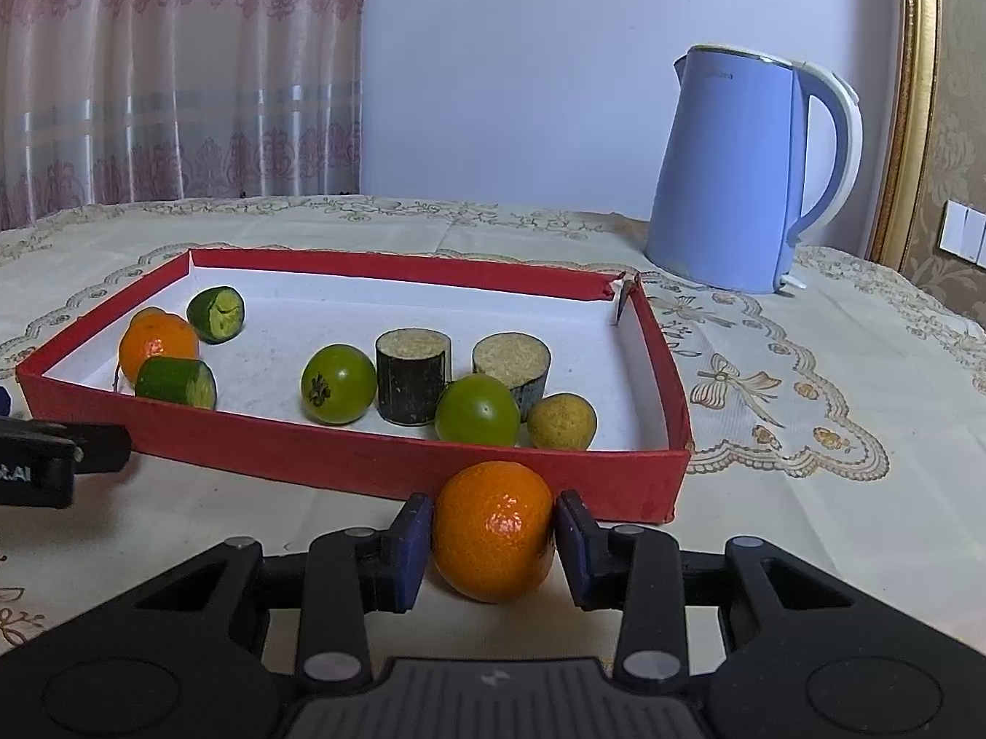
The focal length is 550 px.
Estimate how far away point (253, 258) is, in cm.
35.4
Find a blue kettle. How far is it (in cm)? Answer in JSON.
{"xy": [738, 171], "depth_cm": 43.3}
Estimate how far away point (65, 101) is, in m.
0.66
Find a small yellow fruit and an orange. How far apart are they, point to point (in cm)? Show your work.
Small yellow fruit: at (561, 421), depth ≈ 21.7 cm
Orange: at (492, 530), depth ≈ 13.3 cm
Gap in the image plane ≈ 3.4 cm
Depth gap = 21.7 − 13.3 = 8.4 cm
Distance = √(gap in the image plane² + depth gap²) = √(3.4² + 8.4²) = 9.1 cm
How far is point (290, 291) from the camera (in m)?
0.36
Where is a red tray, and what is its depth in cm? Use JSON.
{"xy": [366, 456], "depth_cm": 18.5}
